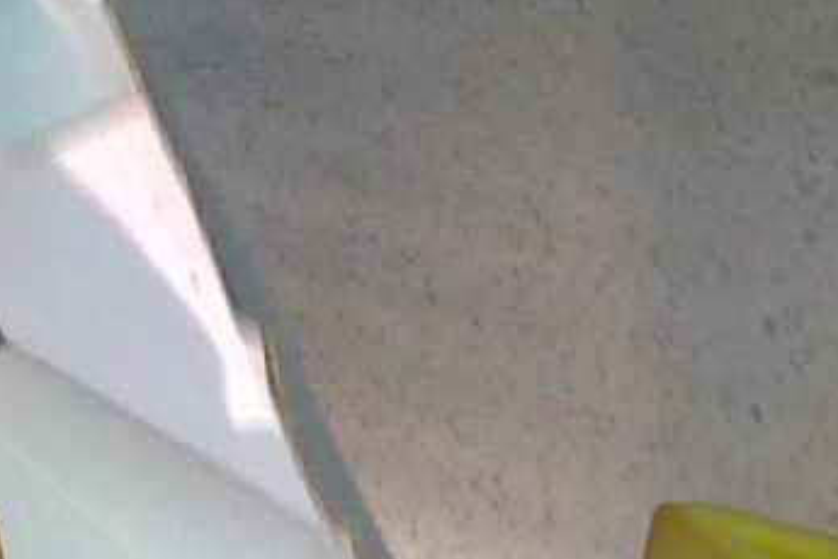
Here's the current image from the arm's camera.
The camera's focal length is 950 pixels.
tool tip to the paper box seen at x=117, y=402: 194 mm
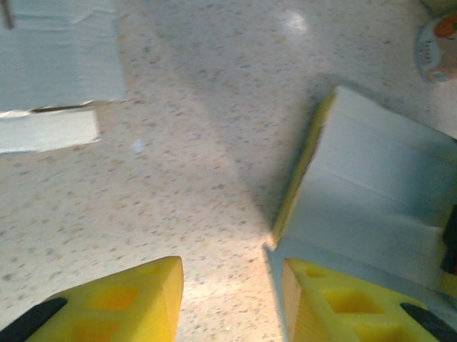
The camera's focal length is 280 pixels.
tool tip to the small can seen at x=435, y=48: 345 mm
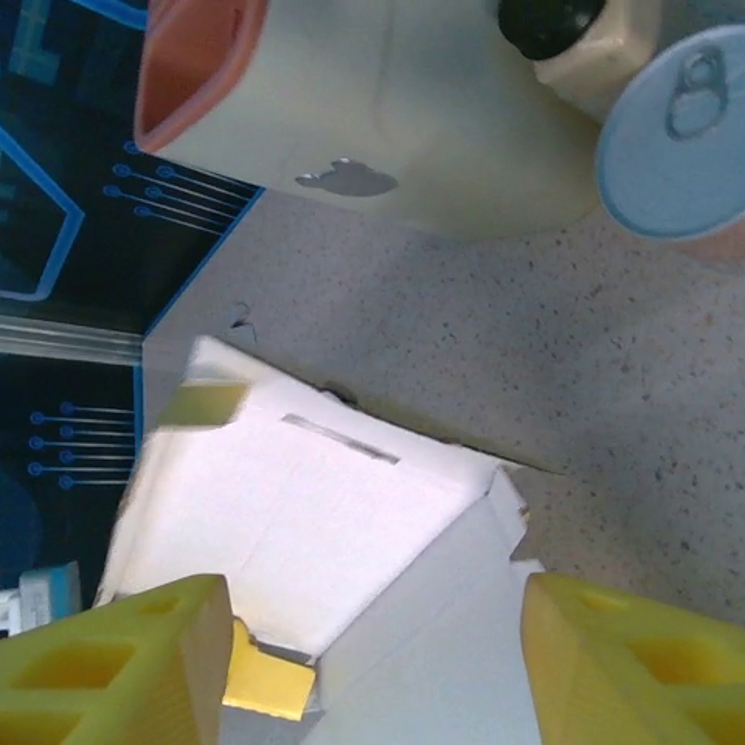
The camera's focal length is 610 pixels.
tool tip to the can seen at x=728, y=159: 197 mm
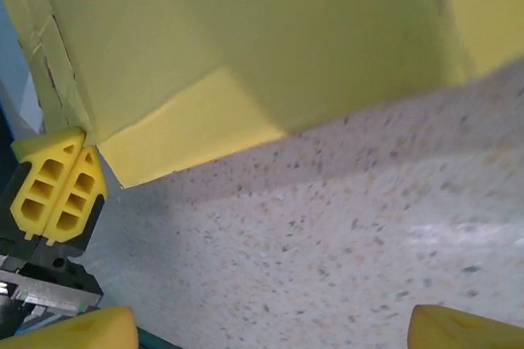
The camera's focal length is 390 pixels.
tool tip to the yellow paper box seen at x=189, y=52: 95 mm
